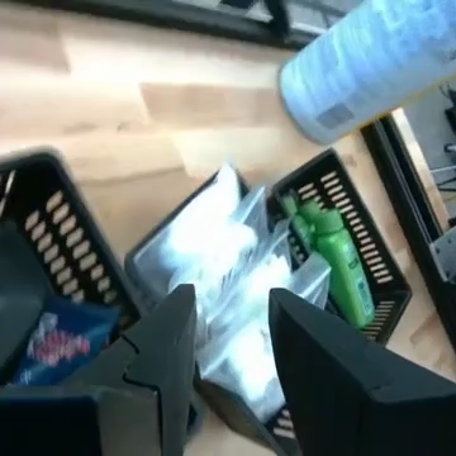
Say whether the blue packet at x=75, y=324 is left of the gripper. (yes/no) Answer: yes
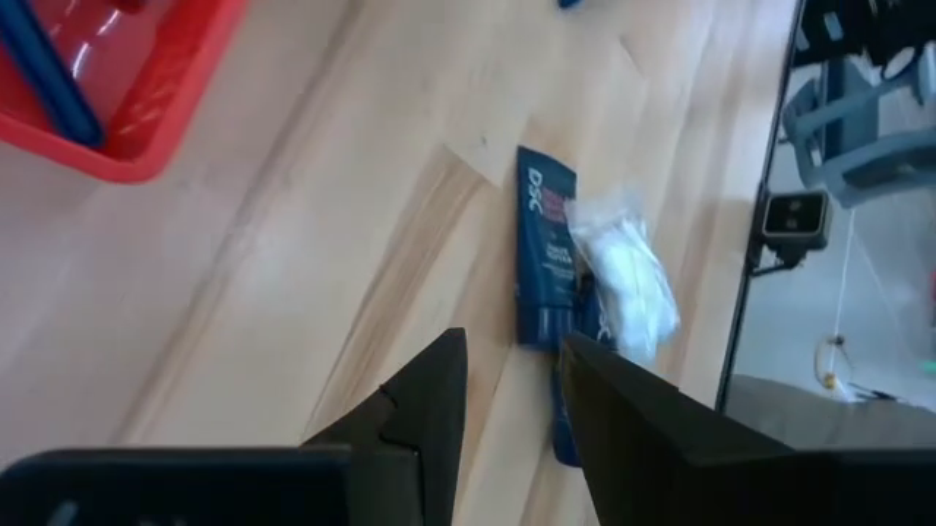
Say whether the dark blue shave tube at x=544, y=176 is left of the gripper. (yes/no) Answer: no
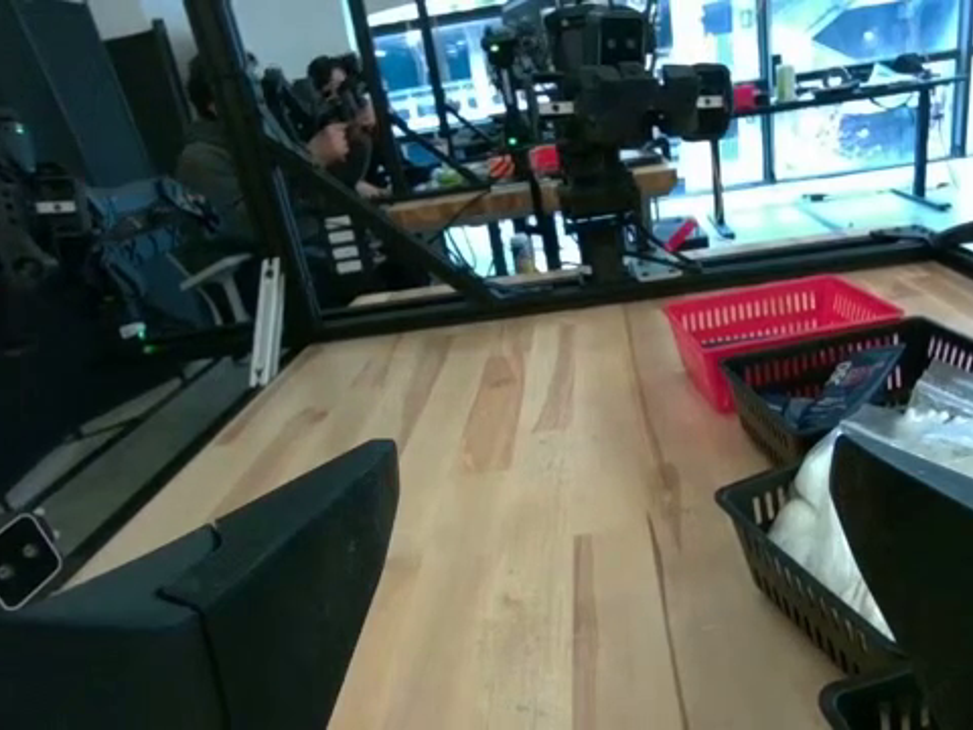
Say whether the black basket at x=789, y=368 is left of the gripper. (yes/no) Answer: no
